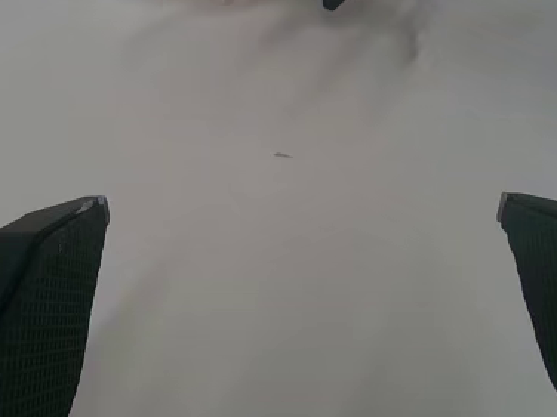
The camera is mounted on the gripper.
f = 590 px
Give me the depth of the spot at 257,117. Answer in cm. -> approximately 23.9 cm
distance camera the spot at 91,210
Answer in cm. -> approximately 9.4 cm
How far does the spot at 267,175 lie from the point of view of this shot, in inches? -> approximately 8.3 in
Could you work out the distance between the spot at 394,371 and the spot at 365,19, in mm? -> approximately 225 mm
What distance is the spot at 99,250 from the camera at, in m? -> approximately 0.099 m
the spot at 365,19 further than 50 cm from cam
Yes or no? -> no
